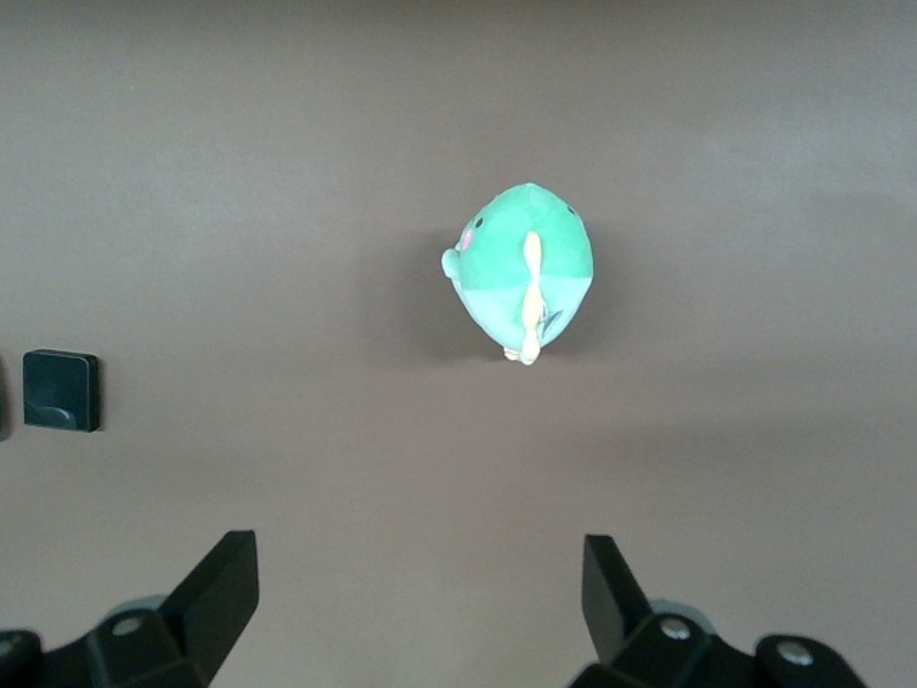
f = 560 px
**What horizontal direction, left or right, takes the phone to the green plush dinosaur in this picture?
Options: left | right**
right

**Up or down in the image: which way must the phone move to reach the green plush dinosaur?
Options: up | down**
up

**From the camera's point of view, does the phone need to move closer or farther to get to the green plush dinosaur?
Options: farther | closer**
closer

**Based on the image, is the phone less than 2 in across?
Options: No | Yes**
No

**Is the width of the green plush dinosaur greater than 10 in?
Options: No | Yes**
No

